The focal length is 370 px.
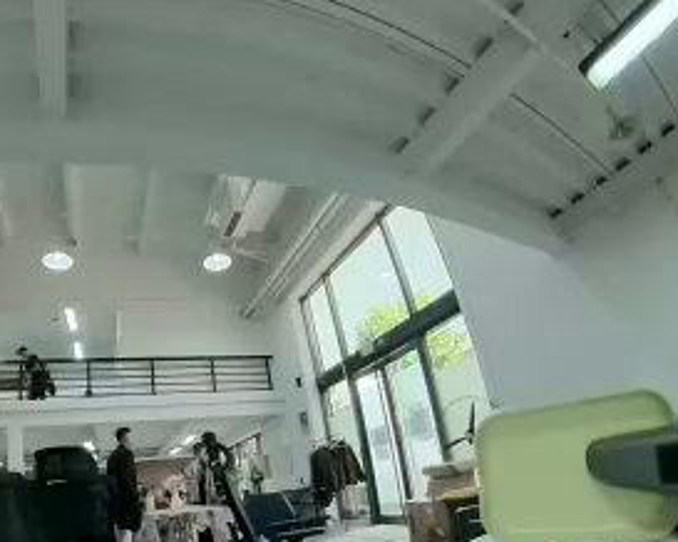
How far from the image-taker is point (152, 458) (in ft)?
19.968

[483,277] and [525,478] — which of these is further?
[483,277]

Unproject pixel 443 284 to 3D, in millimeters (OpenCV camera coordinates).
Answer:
(1230, 134, 4719)

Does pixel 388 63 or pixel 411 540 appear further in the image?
pixel 411 540

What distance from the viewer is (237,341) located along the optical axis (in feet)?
24.085

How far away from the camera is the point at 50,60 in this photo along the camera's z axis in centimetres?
107.4

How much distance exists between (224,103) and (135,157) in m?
0.497

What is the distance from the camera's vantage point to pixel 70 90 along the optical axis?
4.409 feet

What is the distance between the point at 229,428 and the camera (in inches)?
266.14

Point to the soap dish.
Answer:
[569,468]

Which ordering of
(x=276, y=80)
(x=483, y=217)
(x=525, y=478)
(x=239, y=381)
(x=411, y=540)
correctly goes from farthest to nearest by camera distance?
(x=239, y=381) > (x=411, y=540) > (x=483, y=217) > (x=276, y=80) > (x=525, y=478)

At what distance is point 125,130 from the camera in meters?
1.410

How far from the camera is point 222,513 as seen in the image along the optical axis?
7.556 ft

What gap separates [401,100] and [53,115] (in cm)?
161.7

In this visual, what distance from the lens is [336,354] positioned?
6373 millimetres

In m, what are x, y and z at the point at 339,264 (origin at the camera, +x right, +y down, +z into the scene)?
(0.005, -0.107, 6.562)

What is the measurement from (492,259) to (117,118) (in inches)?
135.73

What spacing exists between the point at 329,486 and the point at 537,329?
3615mm
